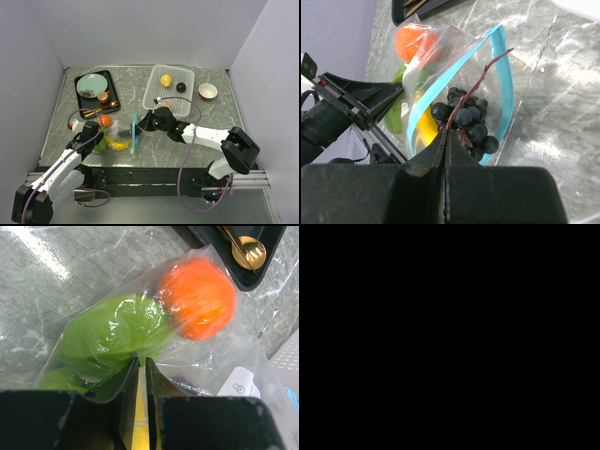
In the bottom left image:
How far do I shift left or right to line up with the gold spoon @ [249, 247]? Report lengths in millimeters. 135 mm right.
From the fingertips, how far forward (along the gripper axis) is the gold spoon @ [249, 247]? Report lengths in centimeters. Around 16.2 cm.
